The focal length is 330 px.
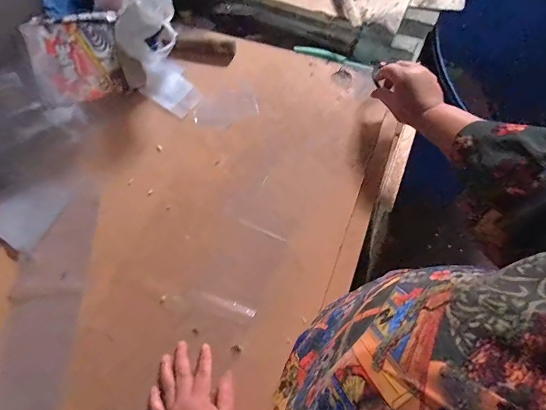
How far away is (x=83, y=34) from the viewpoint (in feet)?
1.909

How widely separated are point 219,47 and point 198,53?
0.043 meters

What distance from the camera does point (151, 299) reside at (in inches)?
19.27

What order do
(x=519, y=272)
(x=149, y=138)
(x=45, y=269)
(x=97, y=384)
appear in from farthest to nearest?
(x=149, y=138) > (x=45, y=269) > (x=97, y=384) > (x=519, y=272)

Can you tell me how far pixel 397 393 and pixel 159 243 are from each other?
430mm

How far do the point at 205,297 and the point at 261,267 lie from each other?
0.306ft

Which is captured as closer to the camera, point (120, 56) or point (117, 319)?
point (117, 319)

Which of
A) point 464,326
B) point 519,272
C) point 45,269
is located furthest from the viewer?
point 45,269

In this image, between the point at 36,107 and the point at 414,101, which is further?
the point at 36,107

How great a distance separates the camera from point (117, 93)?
59.9 centimetres

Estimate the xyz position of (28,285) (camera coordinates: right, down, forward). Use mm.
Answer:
(-360, 118, 487)

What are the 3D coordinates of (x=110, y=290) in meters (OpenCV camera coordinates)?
(-0.245, 0.128, 0.498)

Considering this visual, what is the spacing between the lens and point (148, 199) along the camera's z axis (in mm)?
545

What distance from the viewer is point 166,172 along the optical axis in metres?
0.558

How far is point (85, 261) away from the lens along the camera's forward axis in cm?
53.7

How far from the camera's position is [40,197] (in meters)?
0.543

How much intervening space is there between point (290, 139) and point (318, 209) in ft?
0.422

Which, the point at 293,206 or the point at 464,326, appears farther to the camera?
the point at 293,206

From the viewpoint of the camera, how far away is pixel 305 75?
60.7 cm

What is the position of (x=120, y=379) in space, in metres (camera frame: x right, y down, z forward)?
(-0.206, 0.235, 0.447)

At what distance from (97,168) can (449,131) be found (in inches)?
21.62

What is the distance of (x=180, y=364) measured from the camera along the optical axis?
0.443m

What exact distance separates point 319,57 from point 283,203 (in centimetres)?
29.5
